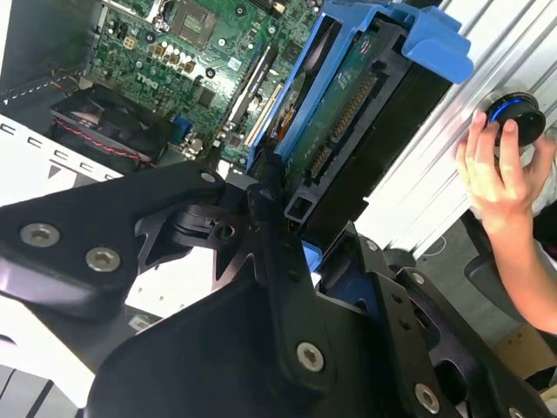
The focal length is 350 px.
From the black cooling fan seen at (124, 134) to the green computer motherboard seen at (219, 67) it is 5.7 in.
